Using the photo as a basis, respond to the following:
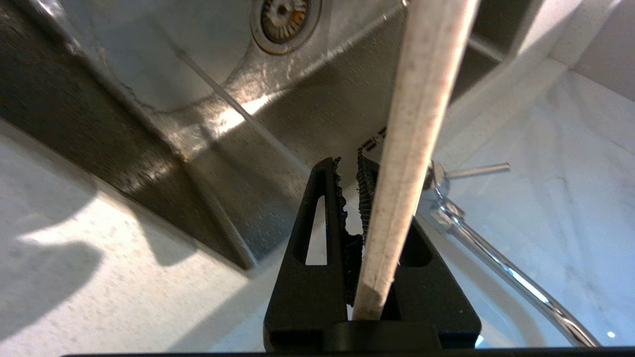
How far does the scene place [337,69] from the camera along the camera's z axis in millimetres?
517

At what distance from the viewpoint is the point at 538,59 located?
575 mm

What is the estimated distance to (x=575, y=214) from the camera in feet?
1.568

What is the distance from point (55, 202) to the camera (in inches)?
6.19

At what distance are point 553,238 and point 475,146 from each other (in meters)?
0.184

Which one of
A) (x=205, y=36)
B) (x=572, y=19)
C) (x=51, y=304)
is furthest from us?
(x=572, y=19)

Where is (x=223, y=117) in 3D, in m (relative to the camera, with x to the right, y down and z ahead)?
(-0.139, -0.093, 0.476)

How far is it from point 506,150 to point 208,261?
0.503m

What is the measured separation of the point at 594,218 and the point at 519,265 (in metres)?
0.141

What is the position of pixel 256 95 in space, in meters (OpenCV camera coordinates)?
(-0.092, -0.128, 0.487)

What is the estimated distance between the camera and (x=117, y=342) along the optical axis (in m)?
0.281

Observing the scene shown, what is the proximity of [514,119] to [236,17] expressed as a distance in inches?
19.25

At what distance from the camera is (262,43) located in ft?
1.463

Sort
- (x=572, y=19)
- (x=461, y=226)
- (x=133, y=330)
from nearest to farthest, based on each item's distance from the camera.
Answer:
(x=133, y=330)
(x=461, y=226)
(x=572, y=19)

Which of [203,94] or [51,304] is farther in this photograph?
[203,94]

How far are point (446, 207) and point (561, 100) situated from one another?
1.091 feet

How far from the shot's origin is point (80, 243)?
7.22 inches

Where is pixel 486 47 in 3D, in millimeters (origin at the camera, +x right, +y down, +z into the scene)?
(275, -213, 507)

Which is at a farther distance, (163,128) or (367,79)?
(367,79)

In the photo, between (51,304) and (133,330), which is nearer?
(51,304)

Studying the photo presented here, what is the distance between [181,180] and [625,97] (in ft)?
2.444

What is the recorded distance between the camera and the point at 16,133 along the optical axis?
0.137m

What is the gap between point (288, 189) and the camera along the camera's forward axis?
44.3 centimetres
